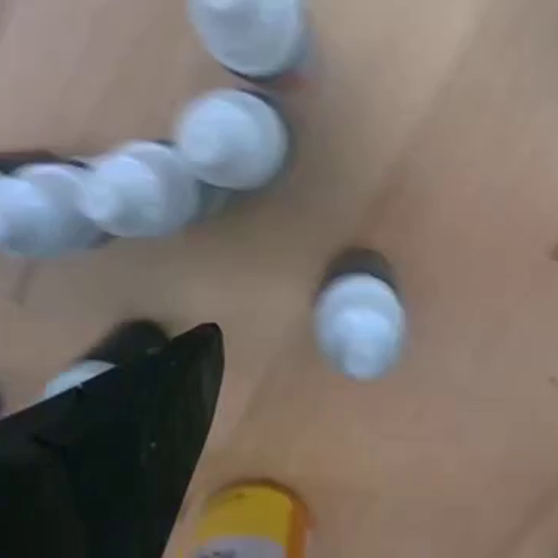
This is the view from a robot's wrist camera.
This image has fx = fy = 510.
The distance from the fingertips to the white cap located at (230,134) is 6 centimetres.
